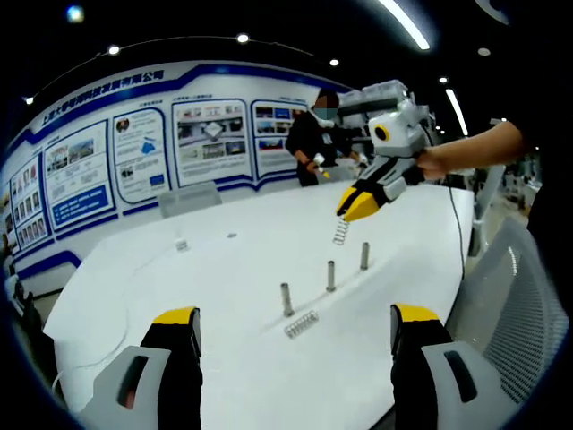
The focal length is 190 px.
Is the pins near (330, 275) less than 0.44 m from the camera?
Yes.
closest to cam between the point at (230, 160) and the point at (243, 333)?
The point at (243, 333).
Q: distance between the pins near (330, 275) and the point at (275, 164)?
2.41 m.
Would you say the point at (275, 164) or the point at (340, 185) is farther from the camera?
The point at (275, 164).
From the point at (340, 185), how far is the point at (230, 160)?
1.45 m.
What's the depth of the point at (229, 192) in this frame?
2.27 m.
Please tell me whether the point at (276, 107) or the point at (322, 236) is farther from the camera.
The point at (276, 107).
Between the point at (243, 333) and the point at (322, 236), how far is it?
0.37 m.
